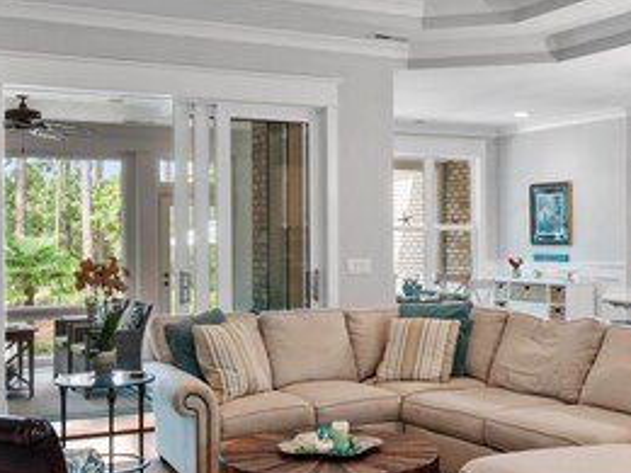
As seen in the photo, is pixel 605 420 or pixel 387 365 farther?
pixel 387 365

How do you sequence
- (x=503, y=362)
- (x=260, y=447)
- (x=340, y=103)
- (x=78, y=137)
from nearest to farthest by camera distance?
(x=260, y=447) → (x=503, y=362) → (x=340, y=103) → (x=78, y=137)

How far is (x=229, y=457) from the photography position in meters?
3.78

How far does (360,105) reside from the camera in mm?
6618

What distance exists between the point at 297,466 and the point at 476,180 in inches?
305

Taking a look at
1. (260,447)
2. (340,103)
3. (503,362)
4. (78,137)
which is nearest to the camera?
(260,447)

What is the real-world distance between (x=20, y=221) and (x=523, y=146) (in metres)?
5.75

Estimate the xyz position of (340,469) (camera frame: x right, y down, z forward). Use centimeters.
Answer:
(10, 90, 353)

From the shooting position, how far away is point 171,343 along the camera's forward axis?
4.97 m

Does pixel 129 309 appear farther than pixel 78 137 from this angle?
No

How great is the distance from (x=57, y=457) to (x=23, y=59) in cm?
424

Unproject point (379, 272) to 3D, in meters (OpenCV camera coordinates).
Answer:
(0.47, 0.27, 6.64)

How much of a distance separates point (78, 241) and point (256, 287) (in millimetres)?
4689

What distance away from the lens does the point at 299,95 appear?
6.40 meters

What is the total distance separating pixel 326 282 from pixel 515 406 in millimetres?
2263

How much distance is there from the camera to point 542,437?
395cm

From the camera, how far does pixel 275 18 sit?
237 inches

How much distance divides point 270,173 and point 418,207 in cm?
450

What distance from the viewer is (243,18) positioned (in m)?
6.01

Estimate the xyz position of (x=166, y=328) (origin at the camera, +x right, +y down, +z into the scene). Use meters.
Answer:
(-0.82, 0.51, 5.09)

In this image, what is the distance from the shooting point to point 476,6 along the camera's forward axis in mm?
6118

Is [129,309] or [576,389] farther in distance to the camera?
[129,309]

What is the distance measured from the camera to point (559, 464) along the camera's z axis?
3.14 m
